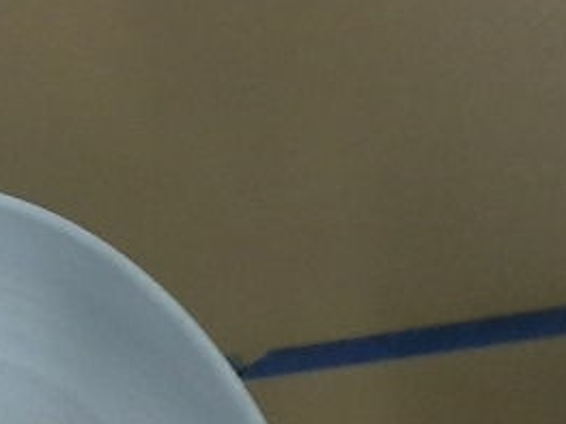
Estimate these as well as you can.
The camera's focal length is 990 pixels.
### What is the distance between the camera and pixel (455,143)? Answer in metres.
0.357 m

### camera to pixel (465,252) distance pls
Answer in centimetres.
34.6 cm

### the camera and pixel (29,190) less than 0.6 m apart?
yes

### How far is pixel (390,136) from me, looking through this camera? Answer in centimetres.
36.6 cm

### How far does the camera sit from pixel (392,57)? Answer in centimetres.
37.4 cm

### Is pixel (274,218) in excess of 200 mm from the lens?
yes

